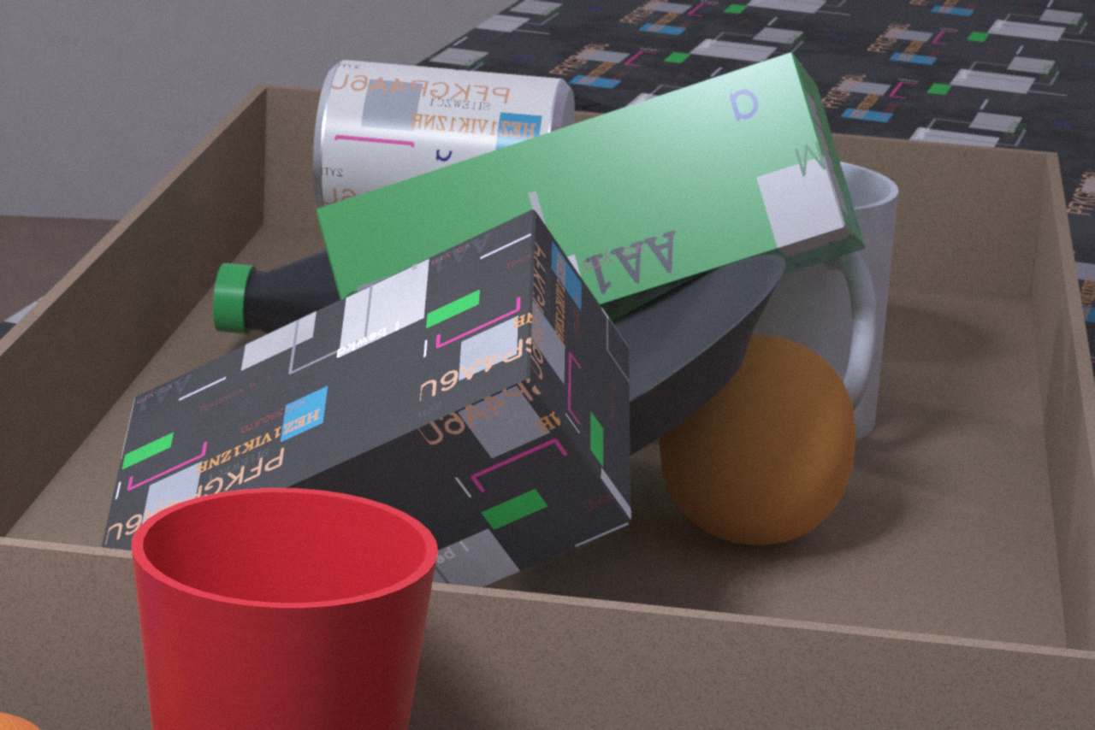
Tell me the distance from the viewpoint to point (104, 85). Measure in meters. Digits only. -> 3.497
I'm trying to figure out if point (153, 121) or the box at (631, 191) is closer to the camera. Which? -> box at (631, 191)
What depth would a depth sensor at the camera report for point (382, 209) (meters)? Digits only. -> 1.099
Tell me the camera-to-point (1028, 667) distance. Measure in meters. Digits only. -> 0.822
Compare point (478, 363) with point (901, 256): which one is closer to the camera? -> point (478, 363)
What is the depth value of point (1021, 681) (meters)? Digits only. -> 0.823
